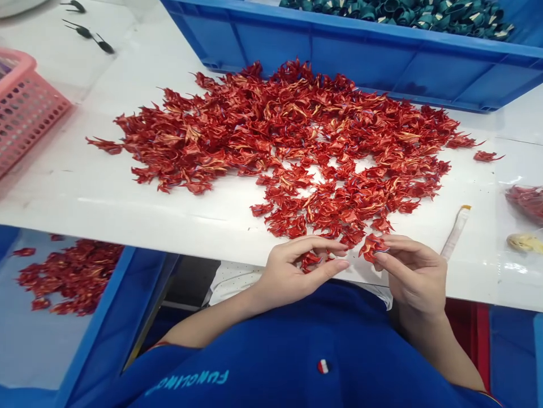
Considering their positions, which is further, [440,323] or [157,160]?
[157,160]

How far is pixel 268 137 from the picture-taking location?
0.310 metres

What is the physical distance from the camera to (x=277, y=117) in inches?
11.21

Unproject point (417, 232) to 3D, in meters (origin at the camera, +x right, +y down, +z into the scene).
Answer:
(0.228, 0.061, 0.233)

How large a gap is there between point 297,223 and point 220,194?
0.140 meters

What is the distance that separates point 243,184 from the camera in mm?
314

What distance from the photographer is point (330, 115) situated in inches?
11.87

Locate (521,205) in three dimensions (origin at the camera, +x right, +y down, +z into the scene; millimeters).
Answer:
(398, 3, 198)

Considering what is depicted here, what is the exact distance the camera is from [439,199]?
240 mm

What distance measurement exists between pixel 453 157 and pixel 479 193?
9.7cm

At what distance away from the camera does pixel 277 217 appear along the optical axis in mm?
272

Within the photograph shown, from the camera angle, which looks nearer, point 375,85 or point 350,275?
point 350,275

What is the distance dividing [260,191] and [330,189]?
4.49 inches

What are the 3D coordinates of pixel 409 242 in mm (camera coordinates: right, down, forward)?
(150, 57, 165)

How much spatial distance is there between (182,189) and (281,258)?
233mm

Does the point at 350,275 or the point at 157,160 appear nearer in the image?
the point at 350,275

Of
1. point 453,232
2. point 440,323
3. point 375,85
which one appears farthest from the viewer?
point 375,85

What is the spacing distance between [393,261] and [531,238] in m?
0.255

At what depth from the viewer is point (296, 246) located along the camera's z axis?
0.186m

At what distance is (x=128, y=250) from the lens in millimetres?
424

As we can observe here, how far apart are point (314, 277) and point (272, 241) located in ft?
0.377

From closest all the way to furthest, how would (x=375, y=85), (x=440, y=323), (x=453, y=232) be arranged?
(x=440, y=323) → (x=453, y=232) → (x=375, y=85)

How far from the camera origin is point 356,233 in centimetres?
23.7
